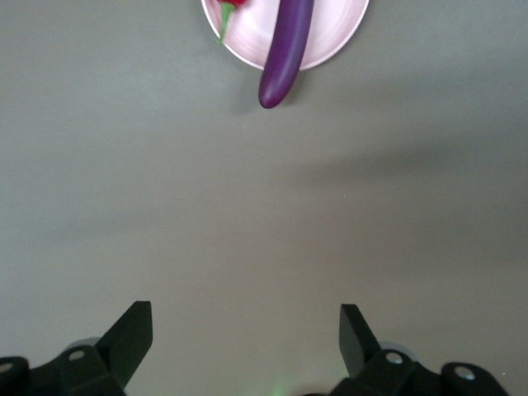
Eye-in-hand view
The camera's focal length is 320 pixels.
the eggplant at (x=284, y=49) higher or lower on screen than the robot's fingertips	higher
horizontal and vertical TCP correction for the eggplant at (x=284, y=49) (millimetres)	29 right; 213 up
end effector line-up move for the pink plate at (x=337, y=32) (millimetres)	96 right; 247 up
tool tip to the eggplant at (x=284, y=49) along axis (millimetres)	208
